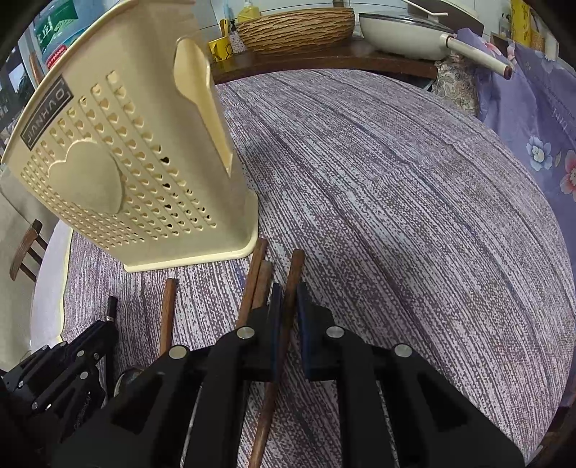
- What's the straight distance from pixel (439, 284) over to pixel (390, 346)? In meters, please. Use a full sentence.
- A straight line from pixel (439, 284) to pixel (390, 346) would be 0.051 meters long.
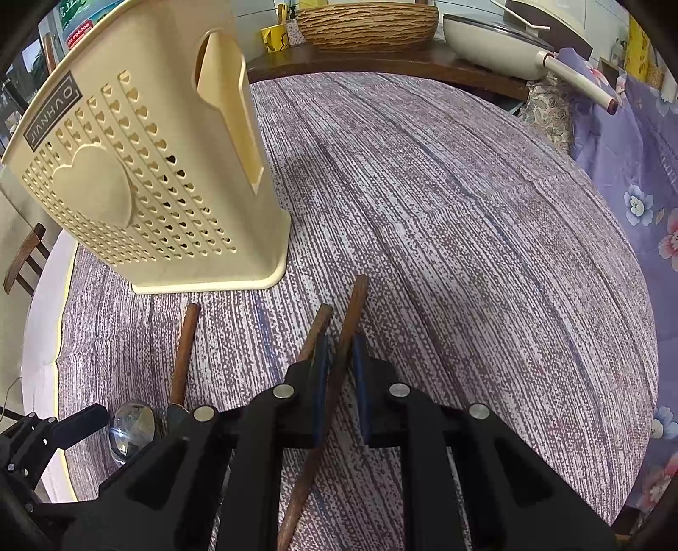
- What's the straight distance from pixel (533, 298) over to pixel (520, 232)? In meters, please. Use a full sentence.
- A straight line from pixel (533, 298) to pixel (520, 232) would be 0.053 meters long.
